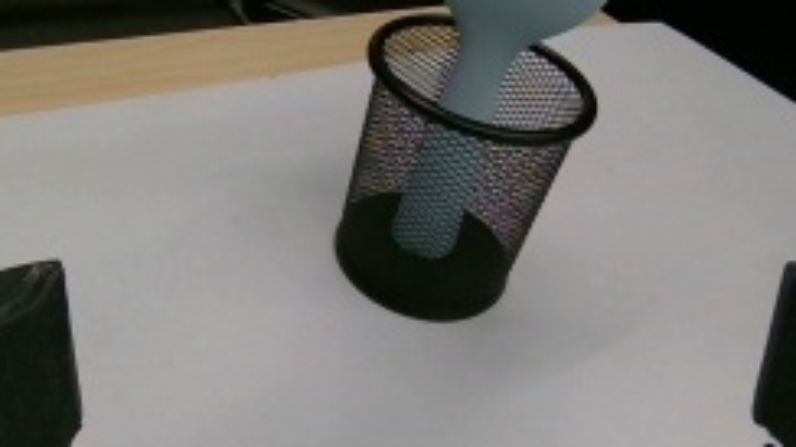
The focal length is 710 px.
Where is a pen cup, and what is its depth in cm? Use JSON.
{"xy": [432, 288], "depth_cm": 29.8}
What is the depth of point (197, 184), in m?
0.342
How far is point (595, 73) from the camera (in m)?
0.520
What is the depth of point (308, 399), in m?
0.267
